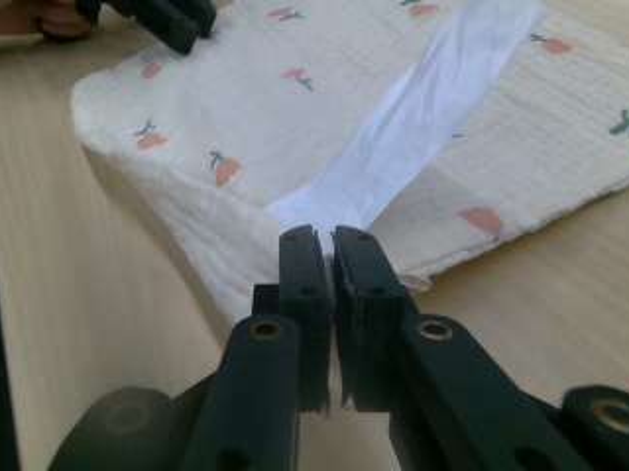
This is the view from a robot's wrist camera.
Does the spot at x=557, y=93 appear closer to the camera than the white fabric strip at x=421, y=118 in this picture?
no

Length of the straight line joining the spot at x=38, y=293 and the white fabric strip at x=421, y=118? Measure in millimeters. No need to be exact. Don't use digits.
one hundred ninety millimetres

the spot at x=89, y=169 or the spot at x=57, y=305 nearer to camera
the spot at x=57, y=305

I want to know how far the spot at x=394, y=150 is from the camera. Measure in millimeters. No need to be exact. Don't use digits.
one hundred seventy-three millimetres

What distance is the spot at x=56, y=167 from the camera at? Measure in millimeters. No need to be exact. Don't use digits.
two hundred forty-four millimetres

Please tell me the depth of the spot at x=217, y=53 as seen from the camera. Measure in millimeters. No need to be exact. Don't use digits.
two hundred eighty-six millimetres

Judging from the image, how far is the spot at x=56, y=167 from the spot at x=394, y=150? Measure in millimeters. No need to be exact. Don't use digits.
one hundred ninety-nine millimetres

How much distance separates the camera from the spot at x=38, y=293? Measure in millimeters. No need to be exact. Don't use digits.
one hundred ninety-two millimetres

